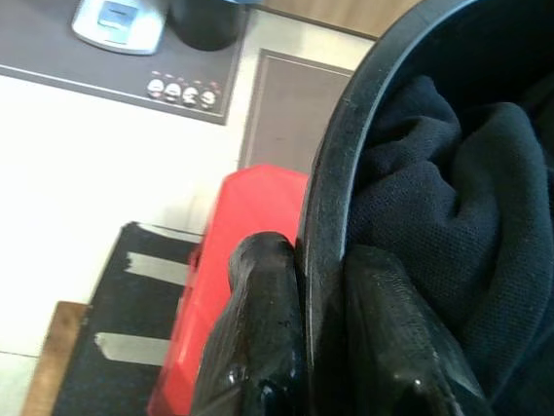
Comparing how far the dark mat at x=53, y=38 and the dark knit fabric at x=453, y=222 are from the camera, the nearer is the dark knit fabric.
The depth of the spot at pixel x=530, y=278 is 0.088m.
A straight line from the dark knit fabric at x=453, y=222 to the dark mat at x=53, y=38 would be 1.201m long.
